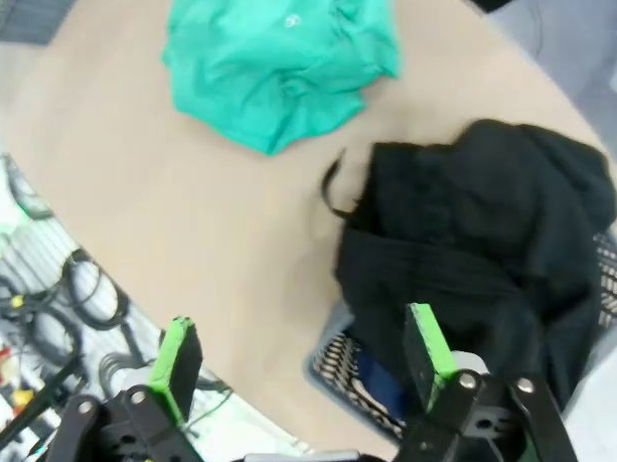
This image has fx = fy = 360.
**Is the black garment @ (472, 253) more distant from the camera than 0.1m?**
Yes

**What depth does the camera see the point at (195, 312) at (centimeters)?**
Somewhere near 48.4cm.

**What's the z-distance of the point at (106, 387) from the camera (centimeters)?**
Its depth is about 74.3cm.

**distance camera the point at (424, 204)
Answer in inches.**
About 10.8in.

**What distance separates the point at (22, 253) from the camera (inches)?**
I'd say 27.6in.

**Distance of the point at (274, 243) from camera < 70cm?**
Yes

